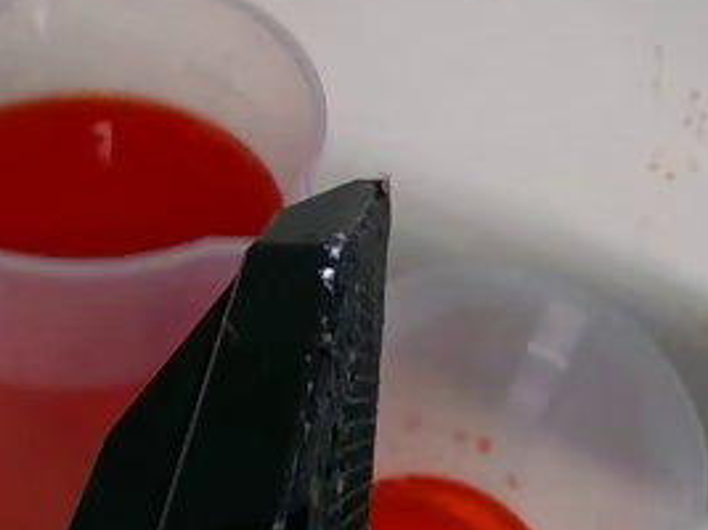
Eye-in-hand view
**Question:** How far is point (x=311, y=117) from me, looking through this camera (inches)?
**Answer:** 9.5 inches

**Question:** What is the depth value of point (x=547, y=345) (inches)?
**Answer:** 9.3 inches

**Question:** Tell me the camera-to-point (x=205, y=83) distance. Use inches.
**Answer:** 10.1 inches

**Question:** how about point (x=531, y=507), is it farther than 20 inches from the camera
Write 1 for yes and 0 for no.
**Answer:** 0

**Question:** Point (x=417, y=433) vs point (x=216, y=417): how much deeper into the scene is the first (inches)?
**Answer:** 7.7 inches

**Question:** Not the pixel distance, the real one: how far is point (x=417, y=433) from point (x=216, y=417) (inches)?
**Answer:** 7.9 inches

